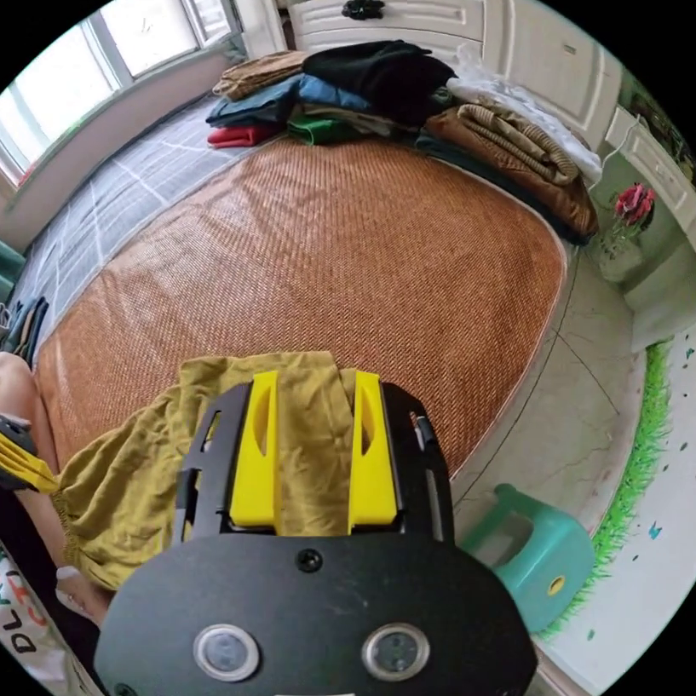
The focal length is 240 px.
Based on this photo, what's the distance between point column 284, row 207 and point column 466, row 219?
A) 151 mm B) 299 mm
B

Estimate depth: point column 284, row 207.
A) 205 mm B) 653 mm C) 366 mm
C

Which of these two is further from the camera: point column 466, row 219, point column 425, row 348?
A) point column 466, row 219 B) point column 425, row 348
A

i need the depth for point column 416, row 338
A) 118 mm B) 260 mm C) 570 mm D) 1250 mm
B

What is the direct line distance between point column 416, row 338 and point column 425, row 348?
15 mm

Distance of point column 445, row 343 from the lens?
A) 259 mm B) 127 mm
A

